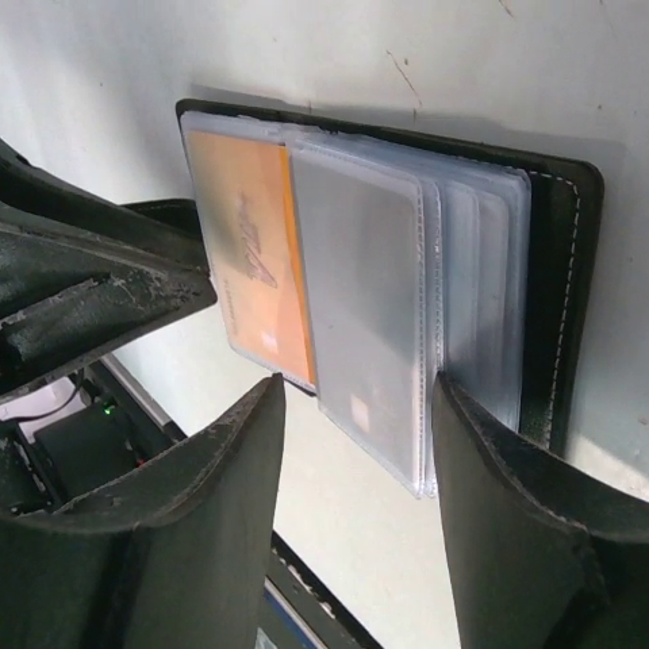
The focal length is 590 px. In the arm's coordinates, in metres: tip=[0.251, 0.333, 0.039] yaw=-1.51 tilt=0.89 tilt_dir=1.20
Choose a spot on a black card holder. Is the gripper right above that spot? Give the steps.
Black card holder: at (567, 185)
Spot straight below the gripper: (391, 371)
Gap right in the image ≈ 0.035 m
Gap up in the image ≈ 0.058 m
Image right, in the arm's axes = (cos(yaw), sin(yaw)) = (cos(-1.51), sin(-1.51)) = (0.061, -0.998)
Image up, in the arm's axes = (-sin(yaw), cos(yaw)) = (0.998, 0.061)
Move = gap right · image right + gap up · image up = 0.035 · (0.061, -0.998) + 0.058 · (0.998, 0.061) = (0.060, -0.031) m
Target = tip + move = (0.251, 0.333) + (0.060, -0.031) = (0.311, 0.302) m
Length of the move = √(0.060² + (-0.031)²) = 0.068 m
Lined up (within 0.02 m)? 0.068 ≥ 0.02, so no
